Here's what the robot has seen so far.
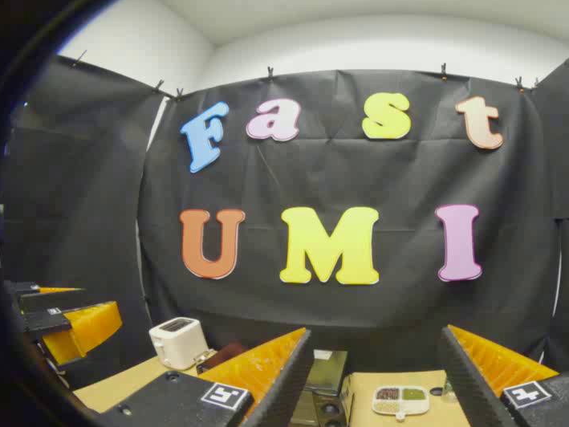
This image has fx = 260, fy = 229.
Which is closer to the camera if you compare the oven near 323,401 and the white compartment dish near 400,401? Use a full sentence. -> In this photo, of the oven near 323,401 and the white compartment dish near 400,401, the one closer to the camera is the oven.
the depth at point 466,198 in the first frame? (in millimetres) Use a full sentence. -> The photo places point 466,198 in the first frame at a depth of 726 millimeters.
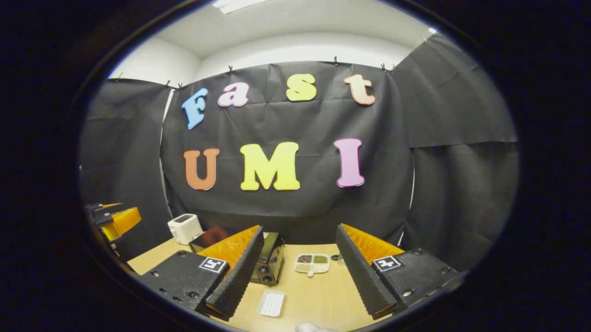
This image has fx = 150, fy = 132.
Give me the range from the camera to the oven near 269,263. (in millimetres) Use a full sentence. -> The estimated depth of the oven near 269,263 from the camera is 390 millimeters.
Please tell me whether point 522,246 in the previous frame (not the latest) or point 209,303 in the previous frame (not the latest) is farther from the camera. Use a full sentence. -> Of point 522,246 in the previous frame (not the latest) and point 209,303 in the previous frame (not the latest), the one with the larger depth is point 209,303 in the previous frame (not the latest).
